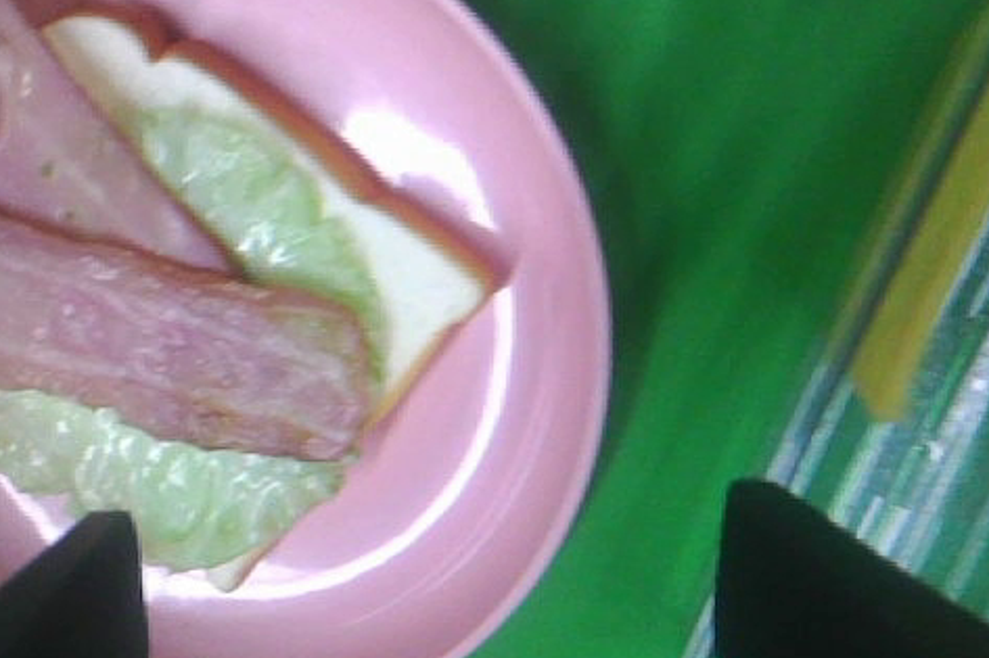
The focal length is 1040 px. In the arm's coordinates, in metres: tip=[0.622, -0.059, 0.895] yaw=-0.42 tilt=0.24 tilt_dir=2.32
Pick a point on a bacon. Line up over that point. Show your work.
Bacon: at (212, 360)
Going straight down, the gripper lands at: (525, 280)
Error right in the image ≈ -0.072 m
Error up in the image ≈ -0.019 m
Image right, in the arm's axes = (cos(yaw), sin(yaw)) = (cos(-0.42), sin(-0.42)) = (0.913, -0.408)
Image up, in the arm's axes = (-sin(yaw), cos(yaw)) = (0.408, 0.913)
Move = error right × image right + error up × image up = -0.072 × (0.913, -0.408) + (-0.019) × (0.408, 0.913) = (-0.073, 0.012) m
New position = tip + move = (0.622, -0.059) + (-0.073, 0.012) = (0.549, -0.047) m
Length of the move = √((-0.073)² + 0.012²) = 0.074 m
Lined up before the move (within 0.02 m)? 0.074 ≥ 0.02, so no
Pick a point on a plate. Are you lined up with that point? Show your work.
Plate: at (398, 573)
Going straight down, the gripper lands at: (525, 280)
Error right in the image ≈ -0.030 m
Error up in the image ≈ -0.081 m
Image right, in the arm's axes = (cos(yaw), sin(yaw)) = (cos(-0.42), sin(-0.42)) = (0.913, -0.408)
Image up, in the arm's axes = (-sin(yaw), cos(yaw)) = (0.408, 0.913)
Move = error right × image right + error up × image up = -0.030 × (0.913, -0.408) + (-0.081) × (0.408, 0.913) = (-0.060, -0.062) m
New position = tip + move = (0.622, -0.059) + (-0.060, -0.062) = (0.562, -0.121) m
Length of the move = √((-0.060)² + (-0.062)²) = 0.086 m
Lined up (within 0.02 m)? 0.086 ≥ 0.02, so no
